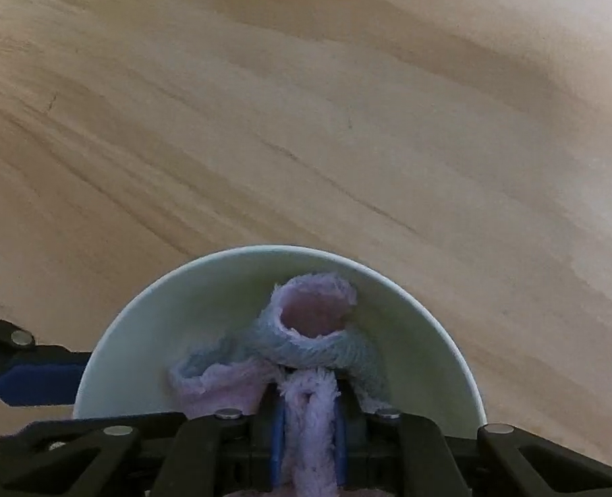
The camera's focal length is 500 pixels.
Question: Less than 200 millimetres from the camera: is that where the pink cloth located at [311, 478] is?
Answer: yes

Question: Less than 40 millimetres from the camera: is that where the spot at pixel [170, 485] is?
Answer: no

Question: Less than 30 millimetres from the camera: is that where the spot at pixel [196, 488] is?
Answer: no

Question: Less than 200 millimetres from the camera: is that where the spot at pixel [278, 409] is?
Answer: yes

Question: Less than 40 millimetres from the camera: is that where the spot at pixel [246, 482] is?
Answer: no

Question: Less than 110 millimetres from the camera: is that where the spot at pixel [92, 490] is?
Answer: yes

